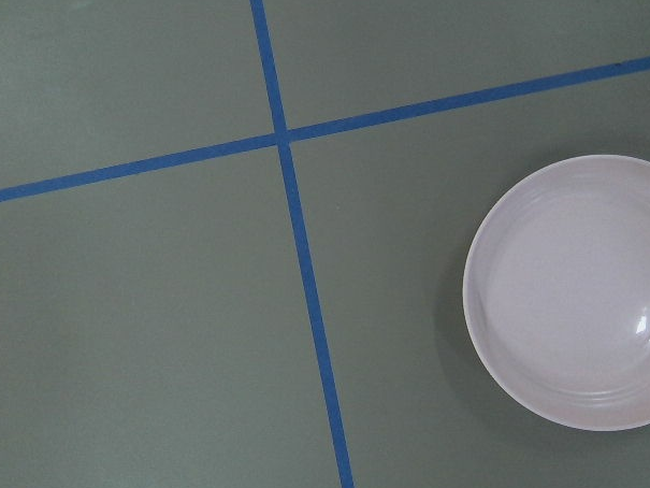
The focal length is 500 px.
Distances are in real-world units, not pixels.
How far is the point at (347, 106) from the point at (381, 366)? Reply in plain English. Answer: Straight-line distance, the point at (347, 106) to the point at (381, 366): 207 millimetres.
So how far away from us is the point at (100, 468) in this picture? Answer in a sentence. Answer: The camera sees the point at (100, 468) at a depth of 404 millimetres.
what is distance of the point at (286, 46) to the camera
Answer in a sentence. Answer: From the viewpoint of this photo, the point at (286, 46) is 401 millimetres away.
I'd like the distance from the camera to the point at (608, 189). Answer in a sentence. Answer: The z-distance from the camera to the point at (608, 189) is 377 millimetres.
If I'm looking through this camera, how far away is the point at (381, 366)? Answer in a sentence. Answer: The depth at the point at (381, 366) is 394 millimetres.
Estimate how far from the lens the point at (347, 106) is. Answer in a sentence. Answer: The range from the camera to the point at (347, 106) is 398 millimetres.
